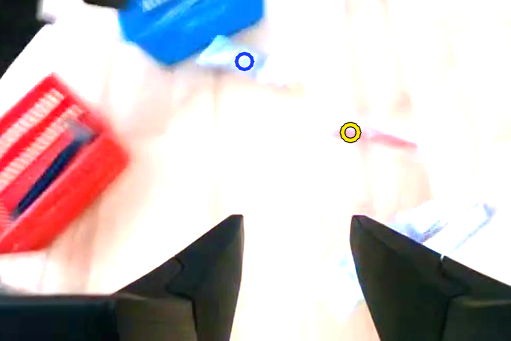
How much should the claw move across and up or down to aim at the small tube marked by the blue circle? Left: 0.035 m, up: 0.048 m
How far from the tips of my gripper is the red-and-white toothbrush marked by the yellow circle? 0.197 m
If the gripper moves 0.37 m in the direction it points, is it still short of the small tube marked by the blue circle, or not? Nope
